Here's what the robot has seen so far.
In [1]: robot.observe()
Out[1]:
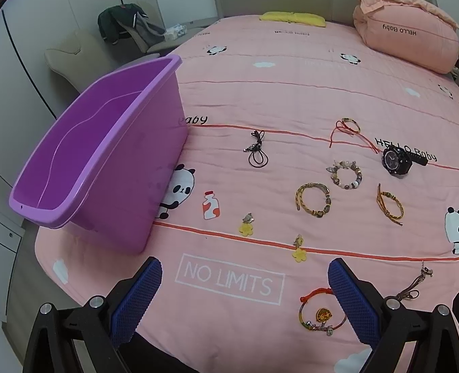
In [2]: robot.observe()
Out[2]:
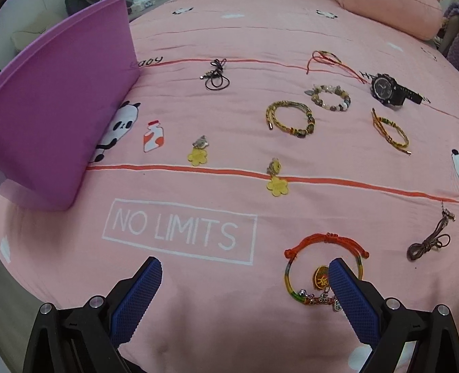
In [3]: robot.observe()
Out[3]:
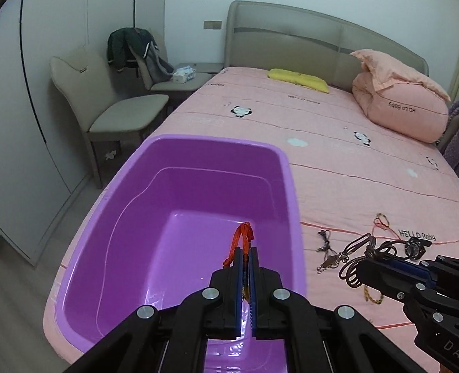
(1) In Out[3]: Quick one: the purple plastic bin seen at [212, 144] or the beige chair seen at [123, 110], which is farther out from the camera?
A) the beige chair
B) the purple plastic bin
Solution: A) the beige chair
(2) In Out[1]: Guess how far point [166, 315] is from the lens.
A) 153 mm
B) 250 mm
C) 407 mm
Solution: B) 250 mm
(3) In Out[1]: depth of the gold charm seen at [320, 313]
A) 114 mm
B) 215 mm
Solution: B) 215 mm
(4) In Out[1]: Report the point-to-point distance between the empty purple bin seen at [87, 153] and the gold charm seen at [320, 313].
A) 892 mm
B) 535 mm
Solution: B) 535 mm
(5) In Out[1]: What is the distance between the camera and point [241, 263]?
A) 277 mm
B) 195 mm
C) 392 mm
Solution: A) 277 mm
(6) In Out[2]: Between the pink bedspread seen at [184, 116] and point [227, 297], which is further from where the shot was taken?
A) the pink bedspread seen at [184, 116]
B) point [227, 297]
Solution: A) the pink bedspread seen at [184, 116]
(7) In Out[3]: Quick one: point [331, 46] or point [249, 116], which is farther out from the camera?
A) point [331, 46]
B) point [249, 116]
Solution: A) point [331, 46]
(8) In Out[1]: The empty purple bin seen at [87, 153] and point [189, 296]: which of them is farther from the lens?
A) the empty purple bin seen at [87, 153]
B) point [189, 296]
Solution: A) the empty purple bin seen at [87, 153]
